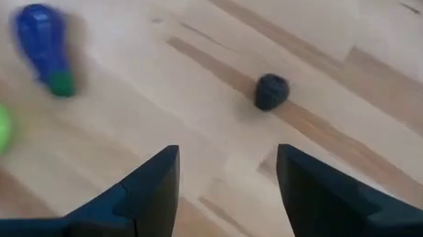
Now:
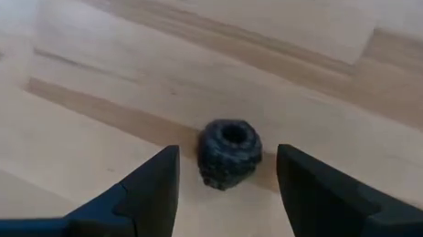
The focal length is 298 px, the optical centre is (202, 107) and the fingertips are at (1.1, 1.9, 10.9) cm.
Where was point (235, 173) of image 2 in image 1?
[275, 100]
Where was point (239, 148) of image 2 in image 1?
[281, 85]
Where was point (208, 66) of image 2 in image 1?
[266, 47]
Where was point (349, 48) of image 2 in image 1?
[340, 54]
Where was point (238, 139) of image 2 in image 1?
[281, 82]
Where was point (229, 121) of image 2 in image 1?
[275, 75]
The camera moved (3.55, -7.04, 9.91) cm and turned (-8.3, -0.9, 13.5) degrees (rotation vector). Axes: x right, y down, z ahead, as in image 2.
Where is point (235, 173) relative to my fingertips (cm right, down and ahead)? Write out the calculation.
Same point in image 1: (275, 100)
Lens distortion: small
Without the rotation = (275, 100) rotated by (8.3, 0.9, -13.5) degrees = (272, 39)
Shift in y = 39 - 173 = -134 px
Pixels from centre = 39 - 107 = -68 px
Depth = (focal length × move down - pixels from centre × move ahead) / shift = (298 × (-7.04) - (-68) × 9.91) / (-134) = (-2097.92 - (-673.88)) / (-134) = -1424.04 / (-134) = 10.6 cm
Right of the camera = (x - centre x) × depth / focal length = (235 - 202) × 10.6 / 298 = 1.2 cm
Down from the camera = (y - centre y) × depth / focal length = (173 - 107) × 10.6 / 298 = 2.3 cm
From the fingertips = (right, down, depth) - fingertips = (1.2, 2.3, 10.6) - (1.1, 1.9, 10.9) = (0.1, 0.4, -0.3) cm
Between the fingers? yes
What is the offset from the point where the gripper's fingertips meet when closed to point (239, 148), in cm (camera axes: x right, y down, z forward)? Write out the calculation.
Same point in image 1: (281, 85)
Lens distortion: small
Without the rotation = (281, 85) rotated by (8.3, 0.9, -13.5) degrees = (275, 22)
Shift in y = 22 - 148 = -126 px
Pixels from centre = 22 - 107 = -85 px
Depth = (focal length × move down - pixels from centre × move ahead) / shift = (298 × (-7.04) - (-85) × 9.91) / (-126) = (-2097.92 - (-842.35)) / (-126) = -1255.57 / (-126) = 10.0 cm
Right of the camera = (x - centre x) × depth / focal length = (239 - 202) × 10.0 / 298 = 1.2 cm
Down from the camera = (y - centre y) × depth / focal length = (148 - 107) × 10.0 / 298 = 1.4 cm
From the fingertips = (right, down, depth) - fingertips = (1.2, 1.4, 10.0) - (1.1, 1.9, 10.9) = (0.1, -0.5, -0.9) cm
Between the fingers? yes
